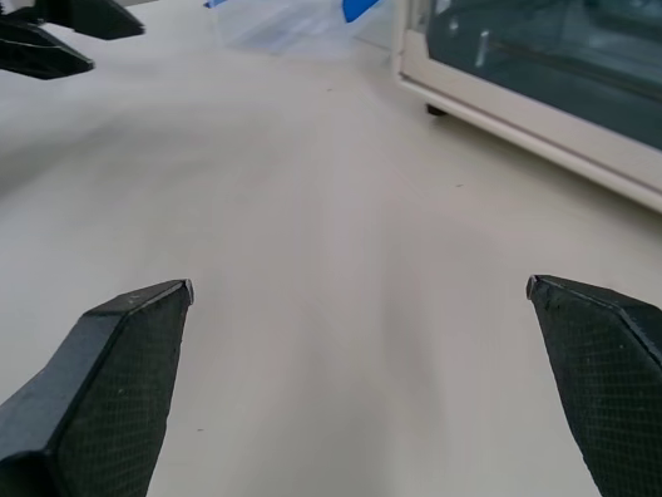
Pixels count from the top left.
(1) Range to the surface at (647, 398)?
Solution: Maybe 6.4 centimetres.
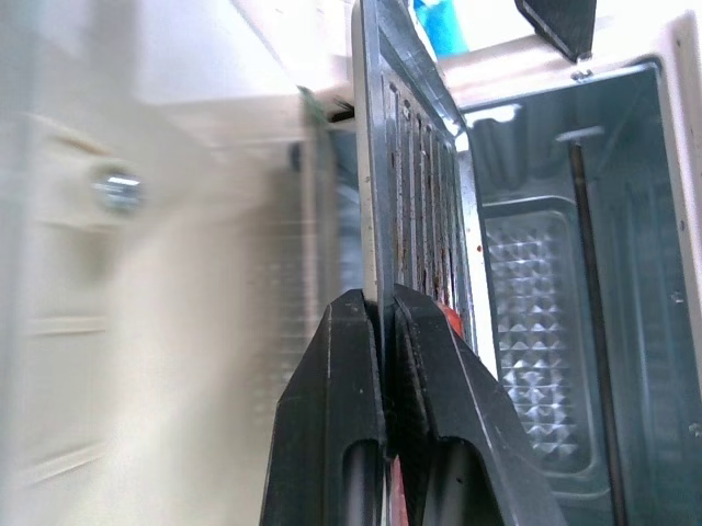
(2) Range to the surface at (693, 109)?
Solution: Maybe 17.6 centimetres.
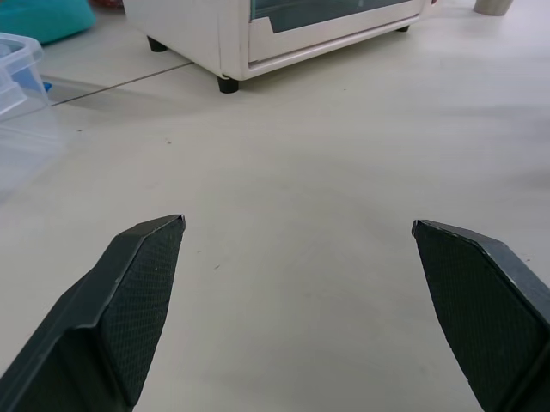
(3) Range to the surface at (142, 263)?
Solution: Maybe 7.1 centimetres.
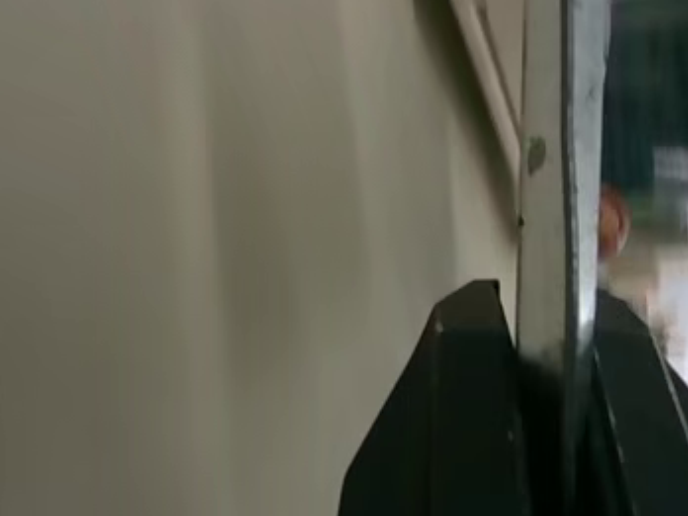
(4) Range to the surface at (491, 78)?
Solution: Maybe 33.4 centimetres.
